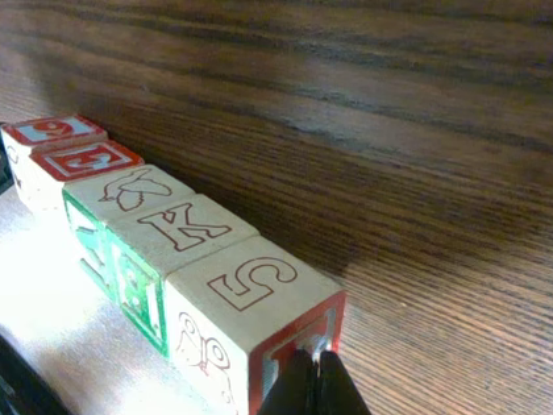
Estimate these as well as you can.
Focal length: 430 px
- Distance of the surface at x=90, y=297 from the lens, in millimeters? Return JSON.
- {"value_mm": 261}
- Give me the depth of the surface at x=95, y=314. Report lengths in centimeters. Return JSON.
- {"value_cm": 26.4}
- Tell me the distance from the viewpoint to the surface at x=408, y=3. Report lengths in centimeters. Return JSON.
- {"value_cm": 8.2}
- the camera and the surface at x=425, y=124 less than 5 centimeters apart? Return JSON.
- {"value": false}
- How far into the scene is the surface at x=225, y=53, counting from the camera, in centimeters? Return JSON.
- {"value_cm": 12.0}
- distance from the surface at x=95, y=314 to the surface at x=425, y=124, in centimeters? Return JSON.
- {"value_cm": 23.9}
